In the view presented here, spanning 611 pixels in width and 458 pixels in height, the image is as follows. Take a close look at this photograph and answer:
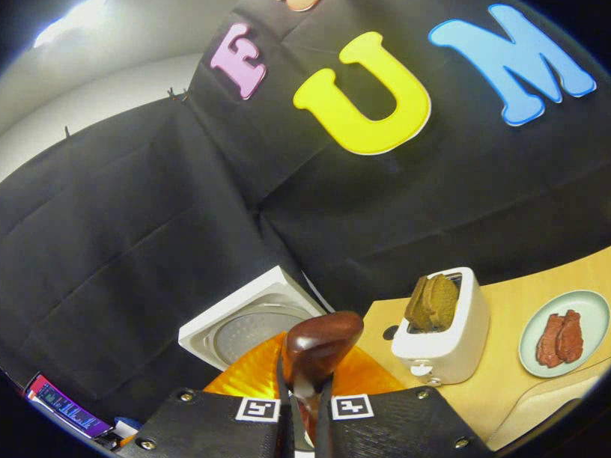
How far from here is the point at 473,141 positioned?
0.37 meters

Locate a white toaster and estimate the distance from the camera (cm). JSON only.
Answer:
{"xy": [442, 327], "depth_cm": 29.8}

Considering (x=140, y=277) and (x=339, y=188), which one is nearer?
(x=339, y=188)

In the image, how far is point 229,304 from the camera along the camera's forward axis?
0.31 m

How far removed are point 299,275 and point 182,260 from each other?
0.48 meters

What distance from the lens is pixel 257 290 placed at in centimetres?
30.7

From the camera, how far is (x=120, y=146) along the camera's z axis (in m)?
0.77

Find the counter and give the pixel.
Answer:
[568, 278]

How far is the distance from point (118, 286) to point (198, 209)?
0.50 metres

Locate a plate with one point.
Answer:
(592, 304)

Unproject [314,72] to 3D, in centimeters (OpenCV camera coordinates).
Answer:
(2.4, -45.8, 49.6)

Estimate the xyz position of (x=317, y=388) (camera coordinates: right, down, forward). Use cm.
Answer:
(0.5, 7.4, 7.7)

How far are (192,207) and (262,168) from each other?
1.056 ft

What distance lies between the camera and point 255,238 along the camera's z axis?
0.78 metres

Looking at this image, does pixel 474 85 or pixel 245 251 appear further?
pixel 245 251

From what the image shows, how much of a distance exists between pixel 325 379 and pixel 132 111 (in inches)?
51.98

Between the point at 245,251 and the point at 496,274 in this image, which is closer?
the point at 496,274

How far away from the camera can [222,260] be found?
831 millimetres

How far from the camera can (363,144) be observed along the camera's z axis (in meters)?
0.53

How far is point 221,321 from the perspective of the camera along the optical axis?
1.020ft
